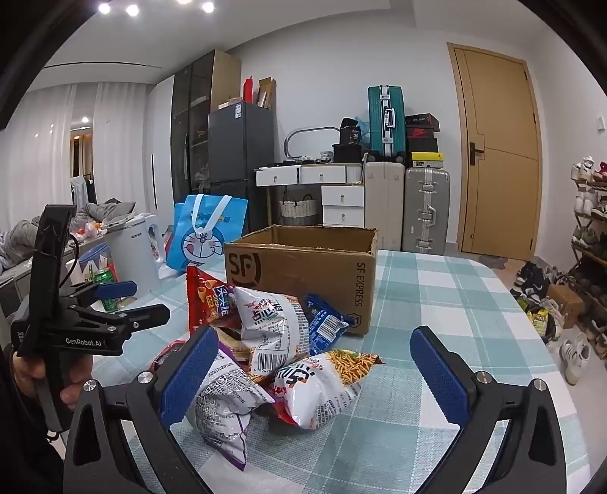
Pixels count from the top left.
How far away from the viewer does the spot at pixel (461, 171) sit?
[A] 4.8 meters [B] 2.4 meters [C] 0.6 meters [D] 1.2 meters
-> B
How much distance separates the camera from the spot at pixel (170, 201)?
[A] 1.7 meters [B] 0.5 meters [C] 0.9 meters [D] 3.3 meters
-> D
Checking: how far is the spot at pixel (263, 339) from my camera right now?
[A] 0.4 meters [B] 0.2 meters
-> B
The spot at pixel (440, 151) — depth?
[A] 2.4 meters [B] 1.3 meters
-> A
I want to know how far the spot at pixel (485, 258) is from the camera.
[A] 5.7 meters [B] 2.4 meters [C] 1.5 meters [D] 3.7 meters
-> B
What distance is the spot at pixel (297, 206) from the camera at?
[A] 2.5 meters [B] 1.6 meters [C] 3.8 meters
-> A
